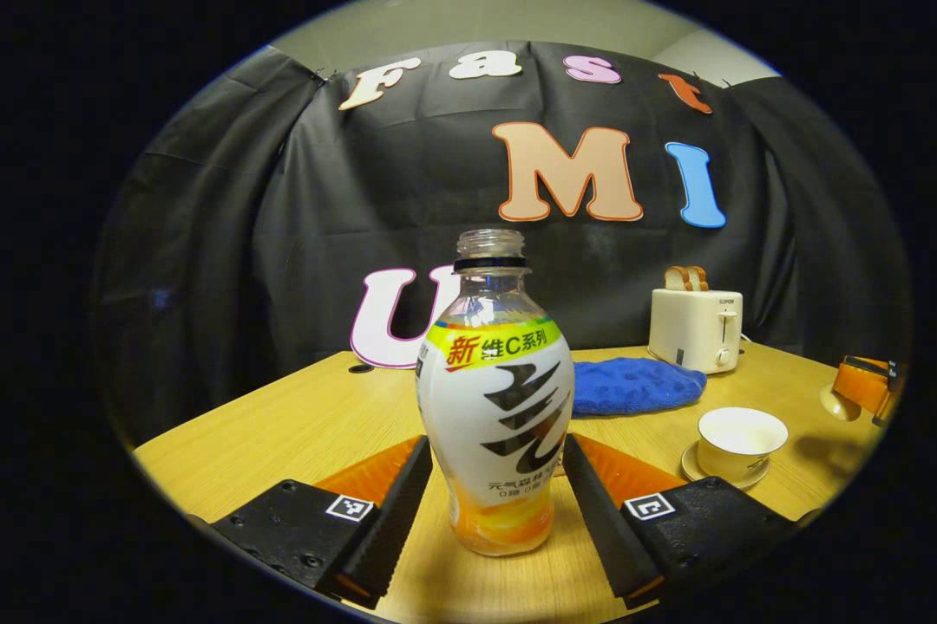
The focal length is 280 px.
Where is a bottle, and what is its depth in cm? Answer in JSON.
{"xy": [493, 371], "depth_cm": 8.9}
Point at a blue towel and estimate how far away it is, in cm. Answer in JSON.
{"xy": [624, 384], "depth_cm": 37.0}
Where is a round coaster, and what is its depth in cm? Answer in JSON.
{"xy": [690, 464], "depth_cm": 17.3}
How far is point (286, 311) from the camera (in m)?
0.666
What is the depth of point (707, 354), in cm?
41.7
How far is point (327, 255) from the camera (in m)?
0.710
